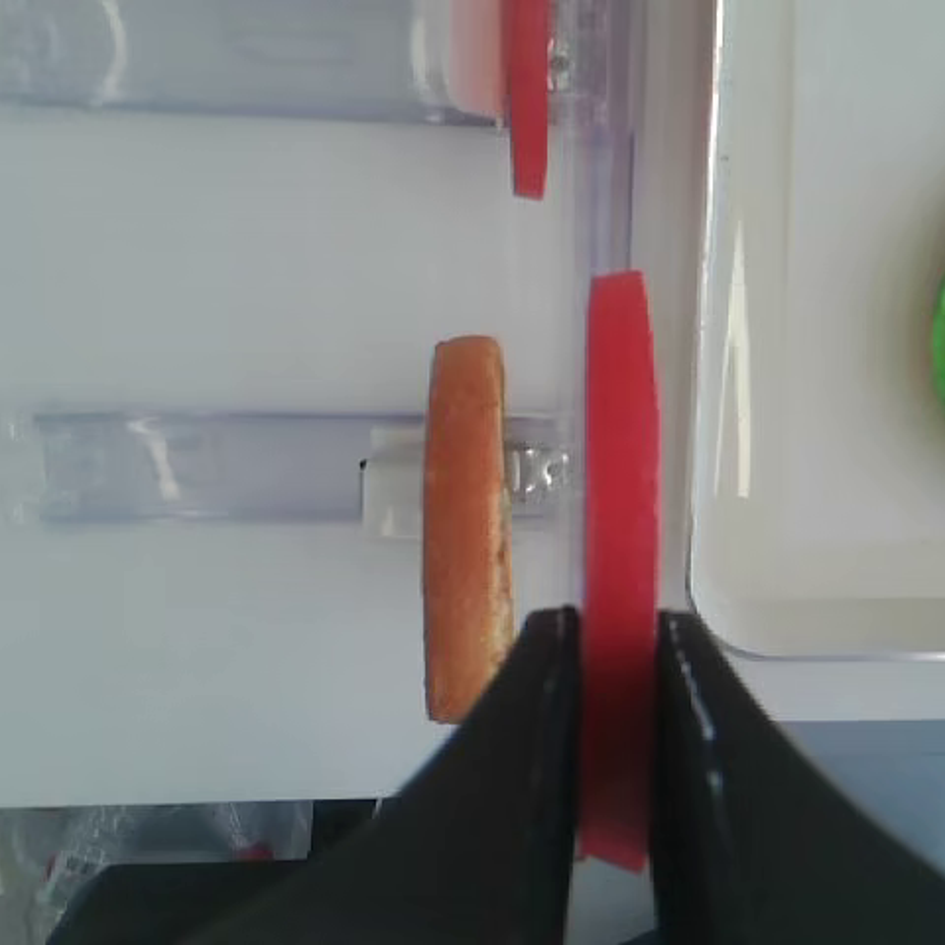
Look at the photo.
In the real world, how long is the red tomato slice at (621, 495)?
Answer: 6.5 cm
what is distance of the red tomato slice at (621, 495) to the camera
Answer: 10.1 cm
